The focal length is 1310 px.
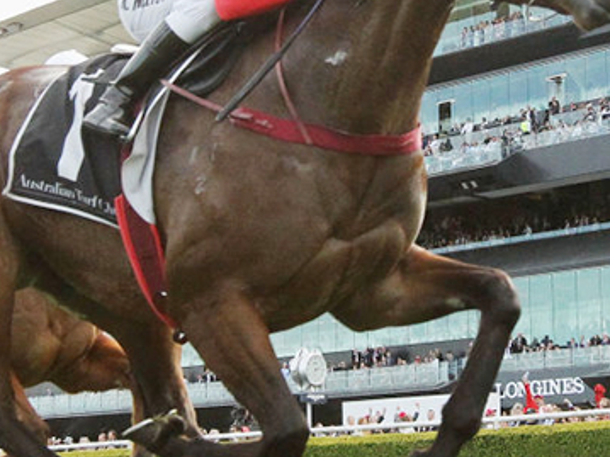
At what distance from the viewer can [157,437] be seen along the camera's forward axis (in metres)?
4.82

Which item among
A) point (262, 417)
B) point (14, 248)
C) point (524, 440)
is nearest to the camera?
point (262, 417)

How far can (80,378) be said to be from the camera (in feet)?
26.7

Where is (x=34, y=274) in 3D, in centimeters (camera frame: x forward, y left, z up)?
(535, 111, -19)

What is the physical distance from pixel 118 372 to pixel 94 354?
0.20 m

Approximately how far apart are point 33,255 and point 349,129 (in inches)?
66.7

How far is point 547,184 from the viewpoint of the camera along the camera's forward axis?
3379 cm

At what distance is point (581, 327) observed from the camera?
32476 millimetres

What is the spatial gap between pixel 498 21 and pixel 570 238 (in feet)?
20.3

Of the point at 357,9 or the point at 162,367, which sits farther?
the point at 162,367

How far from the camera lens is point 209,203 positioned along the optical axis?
4228 millimetres

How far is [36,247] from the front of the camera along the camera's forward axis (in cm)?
519

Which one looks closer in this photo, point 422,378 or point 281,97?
point 281,97

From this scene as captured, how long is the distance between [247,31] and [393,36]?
0.62 metres

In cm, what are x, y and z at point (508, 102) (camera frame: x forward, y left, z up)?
(3551, -552, 341)

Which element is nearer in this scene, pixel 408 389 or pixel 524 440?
pixel 524 440

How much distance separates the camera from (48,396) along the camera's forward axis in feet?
131

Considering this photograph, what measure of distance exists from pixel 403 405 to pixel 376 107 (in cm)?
2350

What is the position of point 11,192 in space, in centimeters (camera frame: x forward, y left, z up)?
(510, 115, 14)

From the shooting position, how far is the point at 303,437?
405cm

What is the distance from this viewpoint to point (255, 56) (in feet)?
14.8

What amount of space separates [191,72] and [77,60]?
198 cm

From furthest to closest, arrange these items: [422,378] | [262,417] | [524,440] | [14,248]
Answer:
[422,378] → [524,440] → [14,248] → [262,417]
